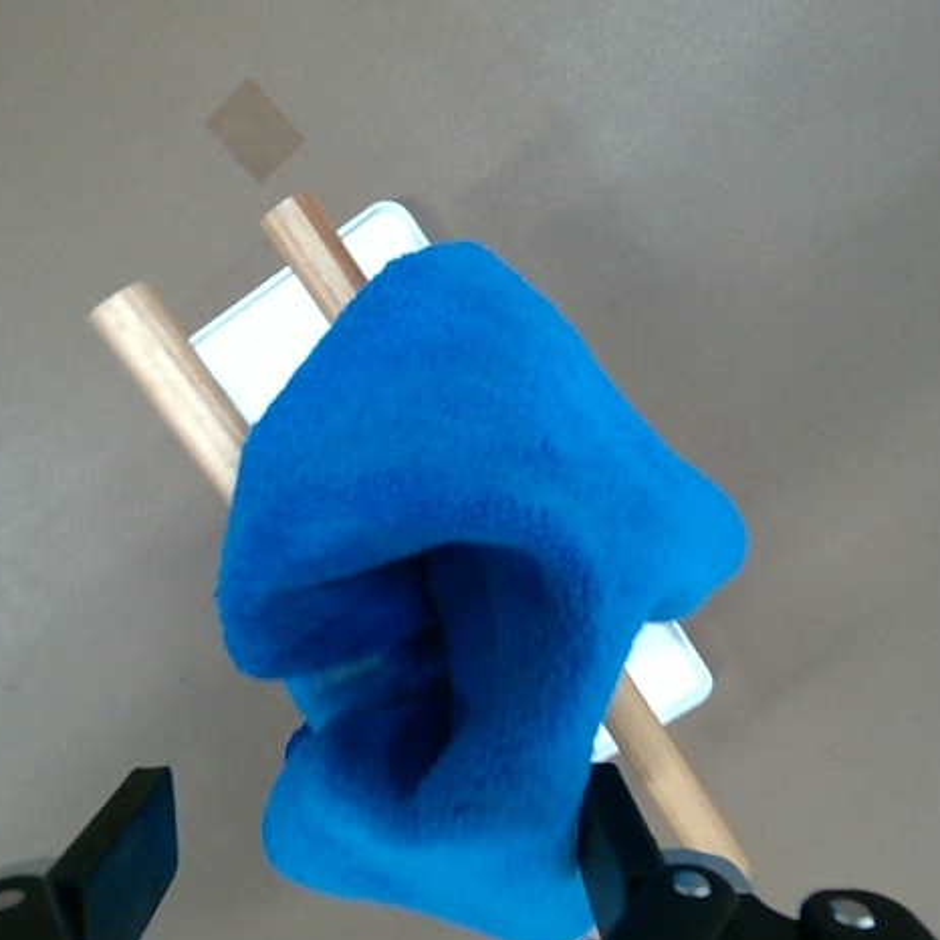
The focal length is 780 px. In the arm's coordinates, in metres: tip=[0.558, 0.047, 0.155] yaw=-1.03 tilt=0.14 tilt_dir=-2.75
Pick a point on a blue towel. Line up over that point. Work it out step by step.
Blue towel: pixel (464, 648)
Spot straight below the gripper: (378, 788)
Offset right in the image ~ 0.018 m
Offset up in the image ~ 0.036 m
Image right, in the arm's axes = (cos(yaw), sin(yaw)) = (cos(-1.03), sin(-1.03)) = (0.515, -0.857)
Image up, in the arm's axes = (-sin(yaw), cos(yaw)) = (0.857, 0.515)
Move = offset right * image right + offset up * image up = 0.018 * (0.515, -0.857) + 0.036 * (0.857, 0.515) = (0.040, 0.003) m
New position = tip + move = (0.558, 0.047) + (0.040, 0.003) = (0.598, 0.050) m
Length of the move = sqrt(0.040**2 + 0.003**2) = 0.040 m
Lined up before the move (within 0.02 m)? 0.040 >= 0.02, so no
